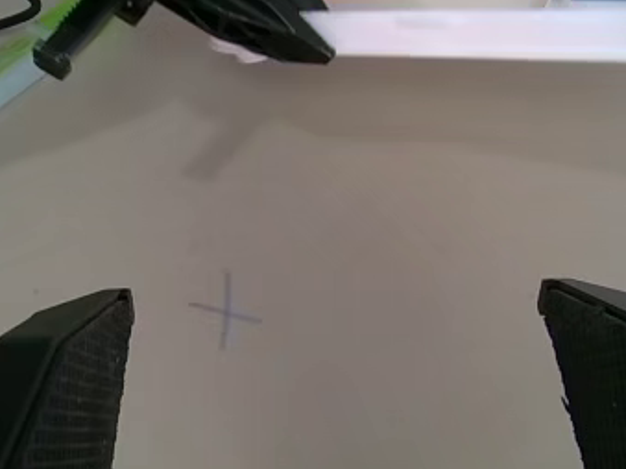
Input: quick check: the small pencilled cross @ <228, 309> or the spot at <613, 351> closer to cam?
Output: the spot at <613, 351>
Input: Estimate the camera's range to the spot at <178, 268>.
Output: 26 cm
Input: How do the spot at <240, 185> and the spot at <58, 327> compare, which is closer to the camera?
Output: the spot at <58, 327>
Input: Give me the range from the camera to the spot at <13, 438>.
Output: 6 cm
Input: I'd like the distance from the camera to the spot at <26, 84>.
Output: 33 cm
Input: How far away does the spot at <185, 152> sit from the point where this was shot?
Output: 29 cm
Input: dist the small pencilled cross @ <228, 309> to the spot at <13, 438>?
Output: 19 cm
